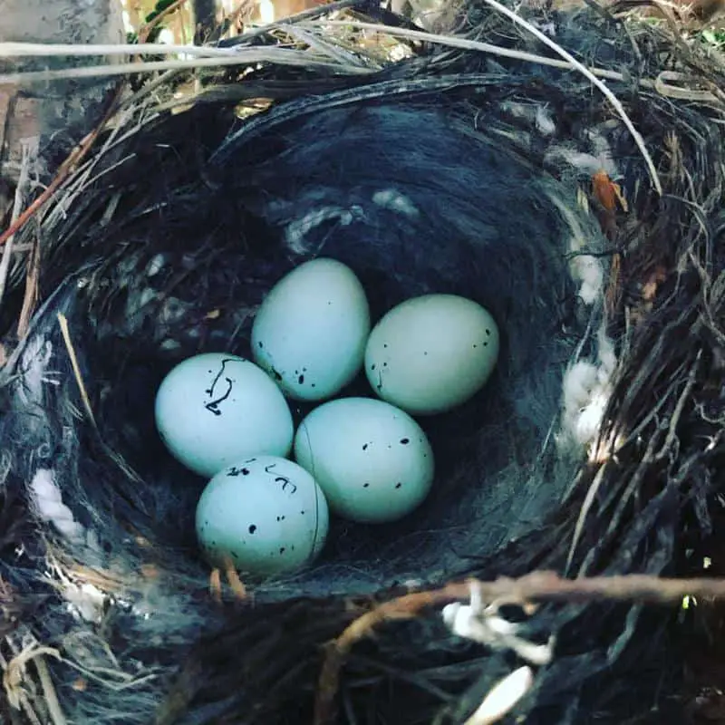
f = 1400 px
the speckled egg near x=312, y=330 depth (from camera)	0.17 m
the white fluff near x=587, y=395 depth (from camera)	0.15 m
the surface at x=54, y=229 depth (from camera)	0.16 m
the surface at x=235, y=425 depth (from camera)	0.17 m
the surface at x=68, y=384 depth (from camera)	0.16 m
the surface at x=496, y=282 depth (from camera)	0.18 m
